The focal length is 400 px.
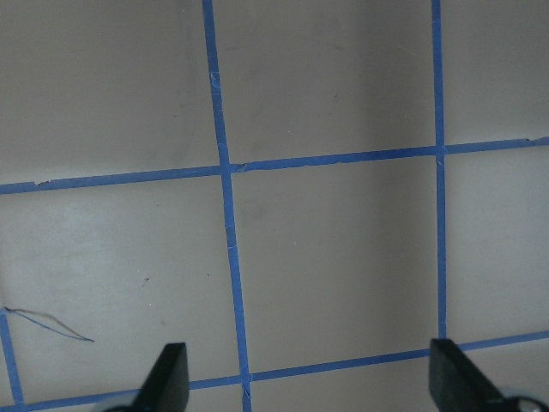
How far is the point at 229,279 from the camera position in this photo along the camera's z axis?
0.438 meters

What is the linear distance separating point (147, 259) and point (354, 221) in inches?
8.98

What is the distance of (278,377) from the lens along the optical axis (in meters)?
0.462

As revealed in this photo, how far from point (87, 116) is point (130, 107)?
4.3cm

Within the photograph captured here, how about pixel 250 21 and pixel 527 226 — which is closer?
pixel 250 21

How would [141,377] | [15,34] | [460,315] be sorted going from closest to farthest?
[15,34] → [141,377] → [460,315]

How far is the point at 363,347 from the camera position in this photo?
1.536 ft

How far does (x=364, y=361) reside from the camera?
47.1 cm

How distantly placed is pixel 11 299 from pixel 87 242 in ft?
0.330

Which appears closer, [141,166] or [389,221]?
[141,166]

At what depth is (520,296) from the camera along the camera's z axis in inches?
18.97

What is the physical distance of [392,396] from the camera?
48.3 cm

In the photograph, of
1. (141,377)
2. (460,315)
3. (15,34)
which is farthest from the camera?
(460,315)

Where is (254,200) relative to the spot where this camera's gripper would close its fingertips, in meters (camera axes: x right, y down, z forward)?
(-0.035, -0.064, 0.267)

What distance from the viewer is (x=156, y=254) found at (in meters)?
0.424

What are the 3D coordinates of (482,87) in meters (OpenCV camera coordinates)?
(0.226, -0.130, 0.437)

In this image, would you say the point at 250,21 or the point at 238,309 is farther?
the point at 238,309

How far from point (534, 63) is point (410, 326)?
32.8 centimetres

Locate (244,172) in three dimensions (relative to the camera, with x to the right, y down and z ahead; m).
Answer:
(-0.033, -0.036, 0.422)

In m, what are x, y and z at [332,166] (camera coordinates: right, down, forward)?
(0.061, -0.043, 0.431)

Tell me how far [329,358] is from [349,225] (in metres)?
0.159

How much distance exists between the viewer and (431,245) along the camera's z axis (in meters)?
0.458

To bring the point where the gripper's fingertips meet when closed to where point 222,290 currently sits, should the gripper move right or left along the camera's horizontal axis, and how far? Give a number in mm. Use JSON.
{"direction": "left", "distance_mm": 71}

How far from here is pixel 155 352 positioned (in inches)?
17.35

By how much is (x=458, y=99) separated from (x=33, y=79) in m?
0.437

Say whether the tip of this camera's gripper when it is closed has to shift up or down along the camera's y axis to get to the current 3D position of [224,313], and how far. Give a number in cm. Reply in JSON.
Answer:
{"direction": "down", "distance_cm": 6.2}

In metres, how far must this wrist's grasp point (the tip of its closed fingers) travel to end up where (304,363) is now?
0.328
